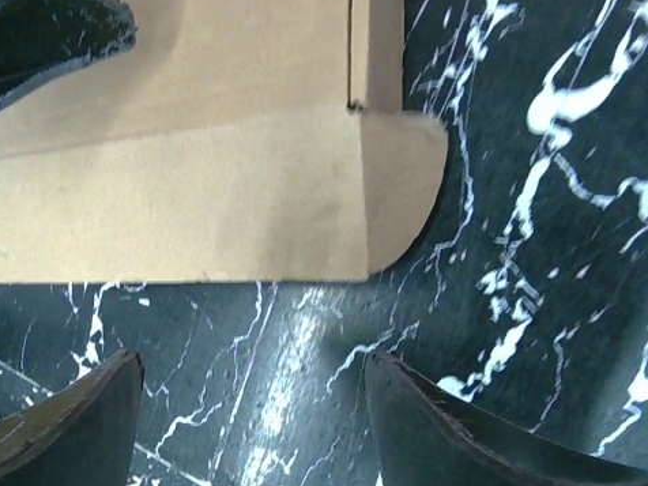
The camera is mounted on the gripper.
the cardboard at column 206, row 155 separation from fingertips:
6.9 cm
